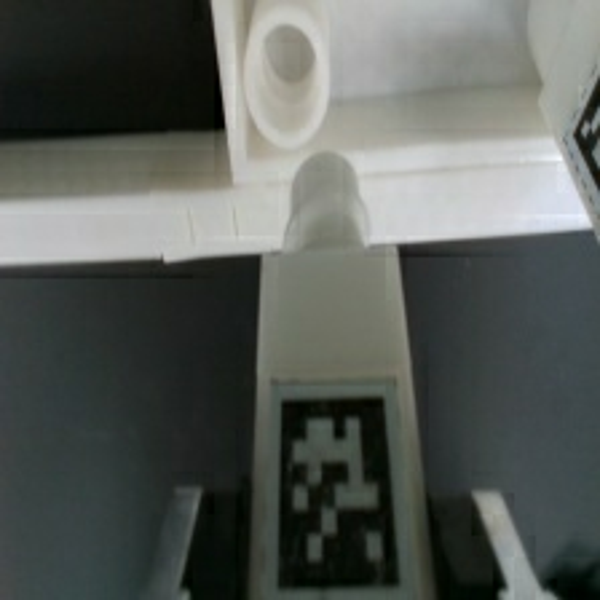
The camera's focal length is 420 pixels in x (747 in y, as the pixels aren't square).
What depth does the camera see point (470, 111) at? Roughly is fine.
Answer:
19 cm.
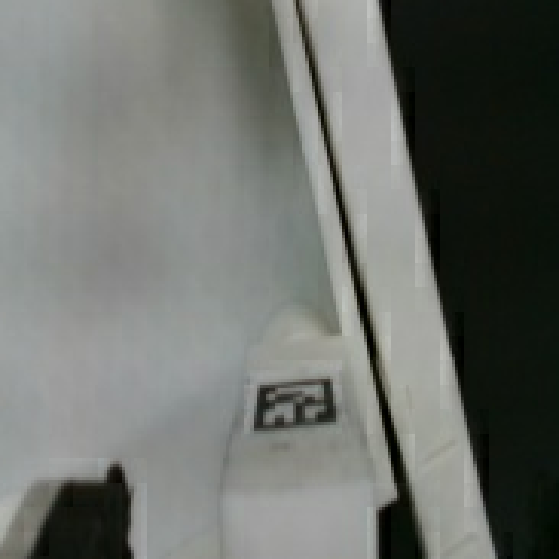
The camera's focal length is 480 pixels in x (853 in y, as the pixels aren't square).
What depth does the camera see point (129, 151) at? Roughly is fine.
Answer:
17 cm.
